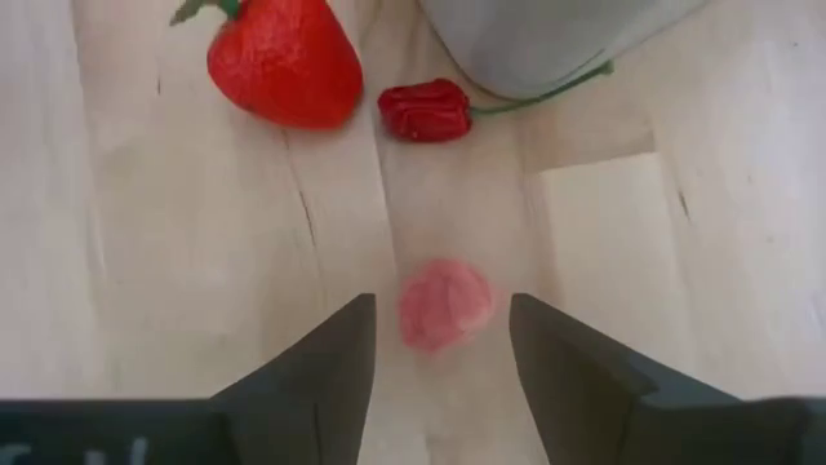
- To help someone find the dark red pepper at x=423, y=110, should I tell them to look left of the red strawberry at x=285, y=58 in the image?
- no
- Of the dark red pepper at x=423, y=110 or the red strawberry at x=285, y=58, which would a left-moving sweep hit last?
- the red strawberry
